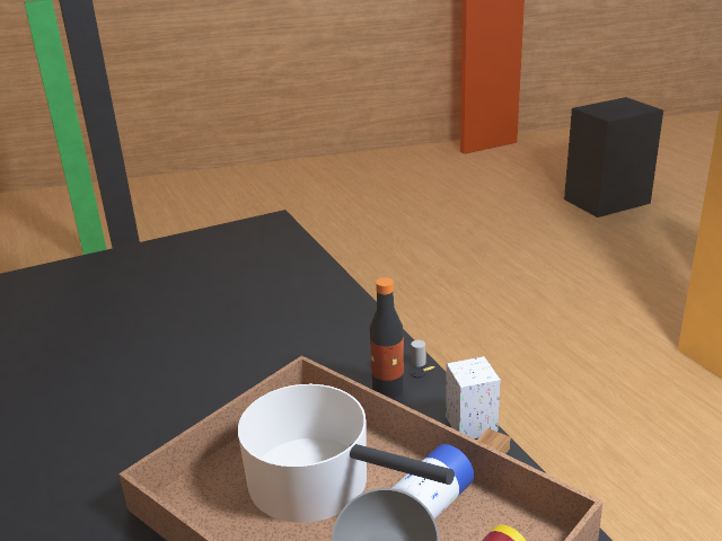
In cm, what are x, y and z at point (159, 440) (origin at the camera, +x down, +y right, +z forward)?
(29.9, -35.5, 140.8)

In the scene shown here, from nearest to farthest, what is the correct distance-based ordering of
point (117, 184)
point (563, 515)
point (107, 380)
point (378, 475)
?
point (563, 515) → point (378, 475) → point (107, 380) → point (117, 184)

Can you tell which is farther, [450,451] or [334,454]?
[334,454]

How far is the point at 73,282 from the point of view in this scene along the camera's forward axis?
1938 millimetres

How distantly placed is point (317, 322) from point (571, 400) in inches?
44.94

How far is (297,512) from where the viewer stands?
3.961 feet

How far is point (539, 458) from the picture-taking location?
7.549 ft

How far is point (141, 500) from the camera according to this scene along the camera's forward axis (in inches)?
47.56

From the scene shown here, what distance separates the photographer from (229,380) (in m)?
1.555

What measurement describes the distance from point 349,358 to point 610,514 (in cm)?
96.3

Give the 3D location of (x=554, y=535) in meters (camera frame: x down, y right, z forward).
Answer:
(0.390, 0.284, 1.174)

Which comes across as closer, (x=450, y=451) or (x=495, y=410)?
(x=450, y=451)

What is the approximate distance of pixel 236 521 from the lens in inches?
48.30

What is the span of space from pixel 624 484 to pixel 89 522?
4.931 ft

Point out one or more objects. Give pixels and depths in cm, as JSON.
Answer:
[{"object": "bottle", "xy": [386, 343], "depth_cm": 142.6}, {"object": "box", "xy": [472, 397], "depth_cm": 133.0}, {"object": "pot", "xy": [309, 438], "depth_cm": 138.2}]

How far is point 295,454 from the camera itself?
1.348 meters

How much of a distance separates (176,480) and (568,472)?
4.278ft

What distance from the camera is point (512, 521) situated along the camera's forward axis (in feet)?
3.945
